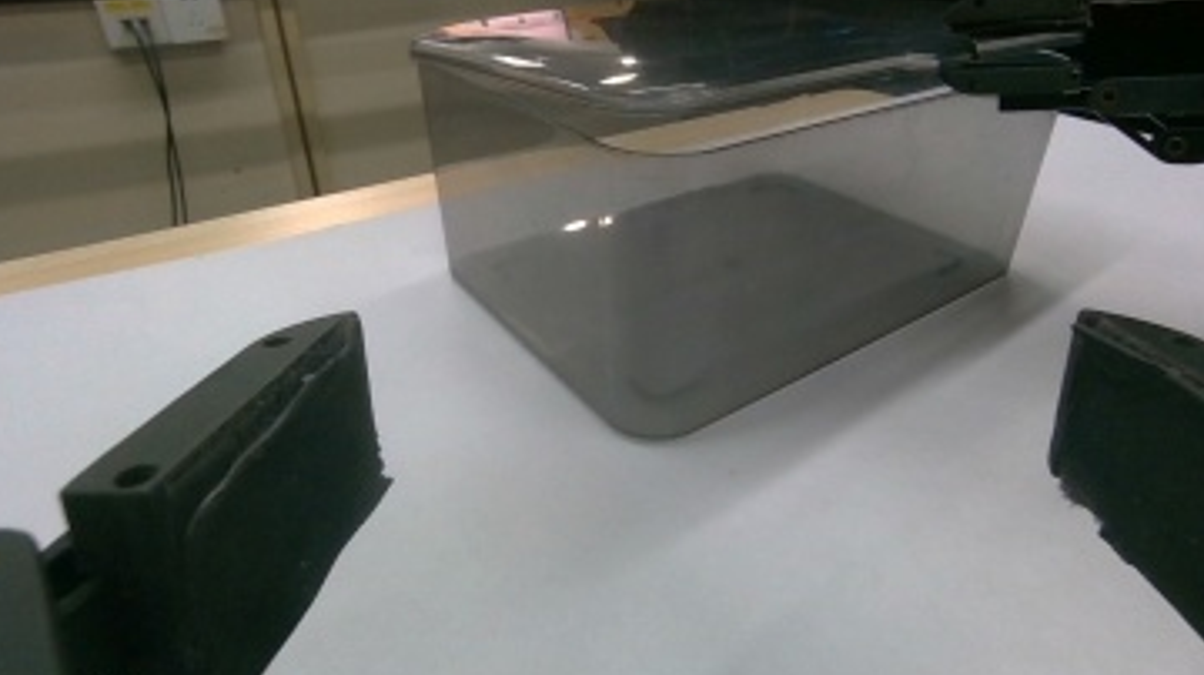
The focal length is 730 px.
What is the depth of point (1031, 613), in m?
0.184
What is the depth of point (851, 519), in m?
0.210
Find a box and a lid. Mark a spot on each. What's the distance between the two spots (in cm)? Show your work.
Box: pixel (730, 192), depth ~ 20.0 cm
Lid: pixel (673, 55), depth ~ 25.3 cm
Gap across the image ~ 5.7 cm
Depth gap = 25.3 - 20.0 = 5.3 cm
Total distance = sqrt(gap across the image**2 + depth gap**2) = sqrt(5.7**2 + 5.3**2) = 7.8 cm
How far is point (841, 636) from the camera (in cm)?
17.8
